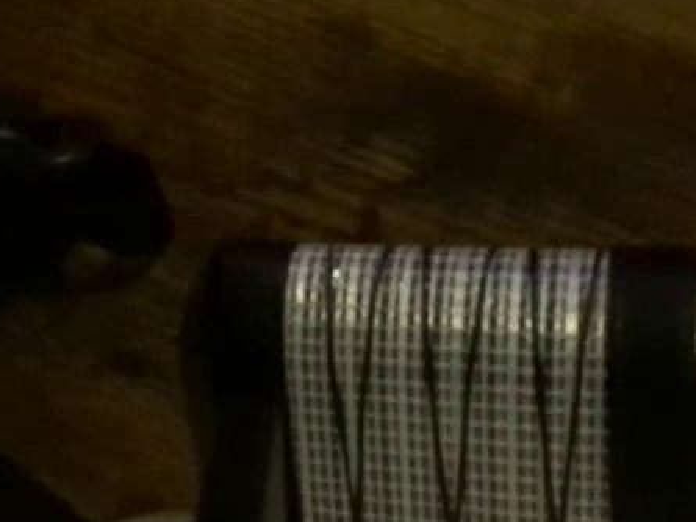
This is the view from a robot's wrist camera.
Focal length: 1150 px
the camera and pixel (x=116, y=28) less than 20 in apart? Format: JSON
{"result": true}
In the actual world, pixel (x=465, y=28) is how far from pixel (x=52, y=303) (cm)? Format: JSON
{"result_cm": 10.5}
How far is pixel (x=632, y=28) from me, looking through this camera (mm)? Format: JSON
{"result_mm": 209}
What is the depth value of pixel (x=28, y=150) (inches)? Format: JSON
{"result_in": 7.4}
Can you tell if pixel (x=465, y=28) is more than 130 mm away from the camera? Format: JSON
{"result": true}
